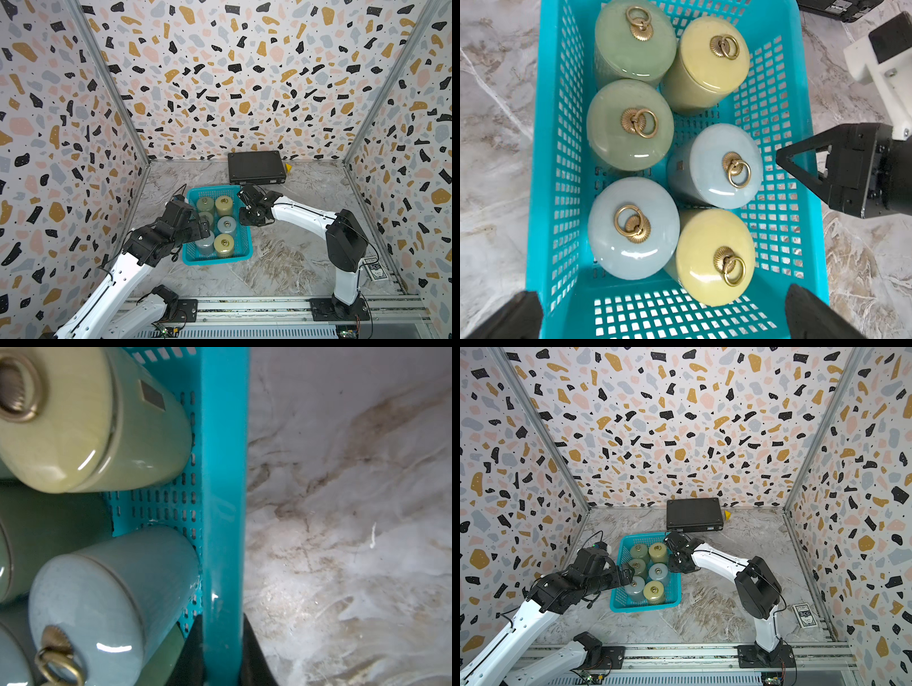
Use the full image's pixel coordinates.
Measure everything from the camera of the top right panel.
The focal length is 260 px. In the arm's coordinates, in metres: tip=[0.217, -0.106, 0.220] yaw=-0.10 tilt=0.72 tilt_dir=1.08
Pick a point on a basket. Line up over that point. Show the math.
Basket: pixel (540, 116)
Where the gripper would land: (619, 252)
Error right in the image ≈ -0.061 m
Error up in the image ≈ 0.093 m
Image right, in the arm's axes = (cos(yaw), sin(yaw)) = (cos(-0.10), sin(-0.10)) = (0.995, -0.100)
Image up, in the arm's axes = (-sin(yaw), cos(yaw)) = (0.100, 0.995)
Move = error right * image right + error up * image up = -0.061 * (0.995, -0.100) + 0.093 * (0.100, 0.995) = (-0.051, 0.099) m
Goal = tip + move = (0.217, -0.106) + (-0.051, 0.099) = (0.166, -0.007) m
Distance to move = sqrt((-0.051)^2 + 0.099^2) = 0.111 m
Lined up before the move (within 0.02 m)? 0.111 >= 0.02, so no
